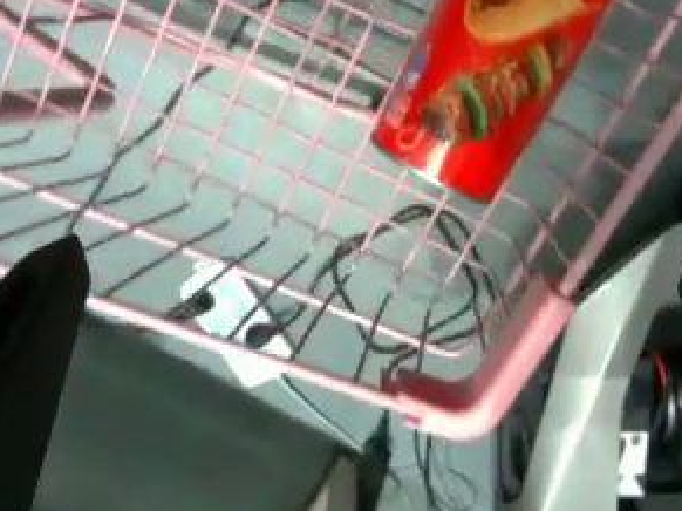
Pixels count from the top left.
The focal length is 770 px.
- Does the photo show a red chip can? Answer yes or no.
- yes
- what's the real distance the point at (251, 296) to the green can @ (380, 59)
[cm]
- green can not visible
- Find the real distance, not the image one, between the point at (392, 453) and the point at (193, 207). [cm]
- approx. 49.6 centimeters
